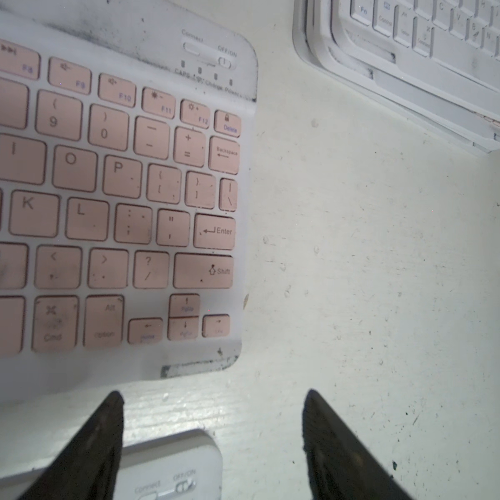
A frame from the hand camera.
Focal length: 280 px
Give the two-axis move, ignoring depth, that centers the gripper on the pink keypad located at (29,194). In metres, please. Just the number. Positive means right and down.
[-0.060, -0.060]

